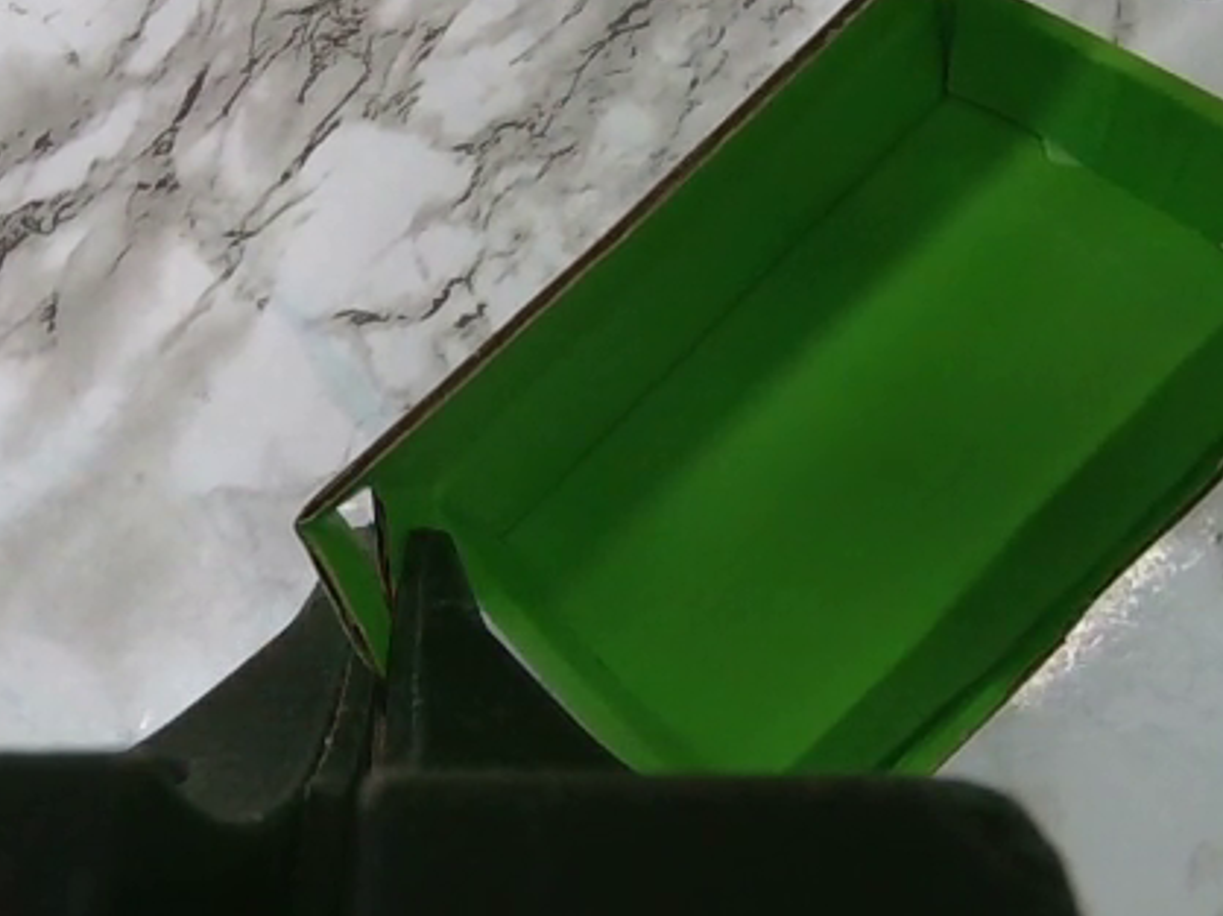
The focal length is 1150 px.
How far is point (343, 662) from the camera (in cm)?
9.8
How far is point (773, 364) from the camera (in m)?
0.198
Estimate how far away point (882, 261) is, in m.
0.198
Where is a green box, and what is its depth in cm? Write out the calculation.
Position in the image: (817, 452)
Endpoints: (752, 98), (1158, 532)
Size in the image = sqrt((1158 - 752)^2 + (532 - 98)^2) = 594 px
Physical size: about 9.3 cm
Depth = focal length * physical size / size in the image = 1150 * 9.3 / 594 = 18.0 cm
